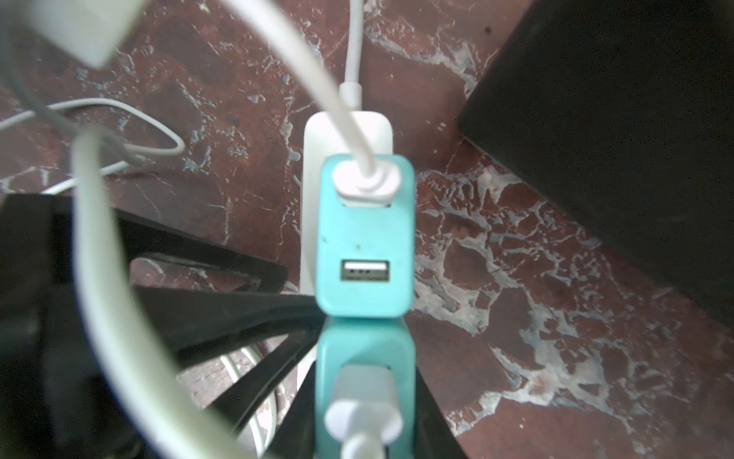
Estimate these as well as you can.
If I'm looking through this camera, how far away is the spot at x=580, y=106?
~7.8 centimetres.
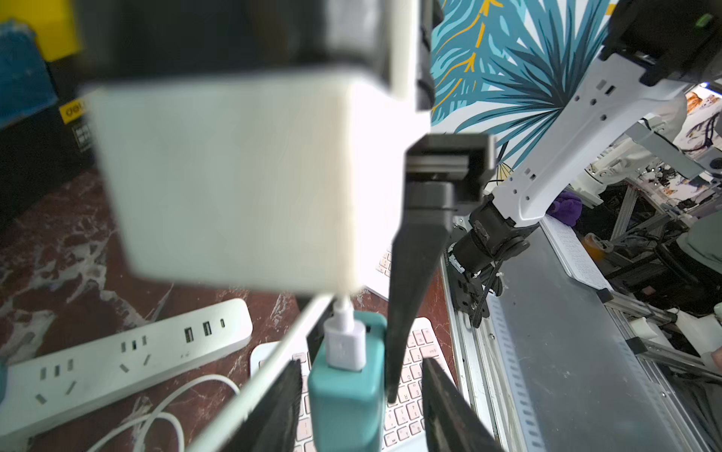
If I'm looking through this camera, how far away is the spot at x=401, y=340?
~10.1 centimetres.
